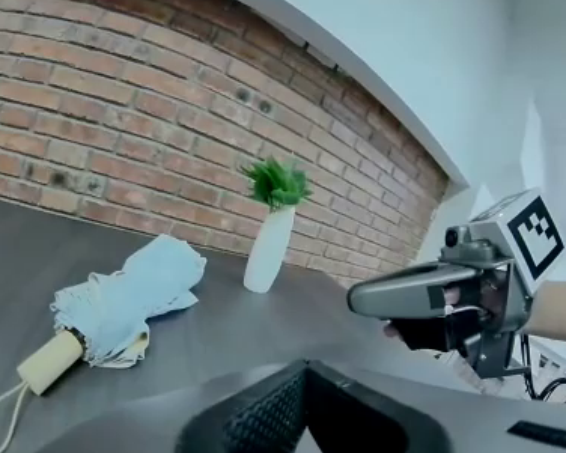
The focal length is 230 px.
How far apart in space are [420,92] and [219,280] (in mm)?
905

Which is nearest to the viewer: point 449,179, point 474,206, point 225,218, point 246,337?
point 246,337

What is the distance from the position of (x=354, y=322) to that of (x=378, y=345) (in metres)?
0.091

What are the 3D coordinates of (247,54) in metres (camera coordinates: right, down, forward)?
(-0.107, -0.481, 0.568)

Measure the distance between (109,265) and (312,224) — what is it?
0.613 metres

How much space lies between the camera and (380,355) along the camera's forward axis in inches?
14.85

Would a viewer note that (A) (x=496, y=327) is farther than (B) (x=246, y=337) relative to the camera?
No

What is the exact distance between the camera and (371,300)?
166 mm

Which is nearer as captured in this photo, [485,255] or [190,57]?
[485,255]

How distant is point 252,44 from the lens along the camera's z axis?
562mm

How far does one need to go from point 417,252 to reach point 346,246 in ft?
1.814

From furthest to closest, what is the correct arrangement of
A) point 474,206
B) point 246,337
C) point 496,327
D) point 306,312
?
1. point 474,206
2. point 306,312
3. point 246,337
4. point 496,327

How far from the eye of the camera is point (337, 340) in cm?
39.7

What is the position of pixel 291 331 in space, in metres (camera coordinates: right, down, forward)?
(0.012, 0.189, 0.379)

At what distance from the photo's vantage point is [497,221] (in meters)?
0.125

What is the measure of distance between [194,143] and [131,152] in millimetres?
162

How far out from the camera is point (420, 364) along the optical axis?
0.377 meters

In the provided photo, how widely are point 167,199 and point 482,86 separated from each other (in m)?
1.539

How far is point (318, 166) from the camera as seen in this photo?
29.58 inches

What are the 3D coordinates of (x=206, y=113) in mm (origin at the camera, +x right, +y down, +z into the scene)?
(-204, -301, 574)

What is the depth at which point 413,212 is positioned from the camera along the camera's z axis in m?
1.033

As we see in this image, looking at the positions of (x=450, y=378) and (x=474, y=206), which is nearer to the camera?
(x=450, y=378)

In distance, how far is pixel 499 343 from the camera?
4.84 inches
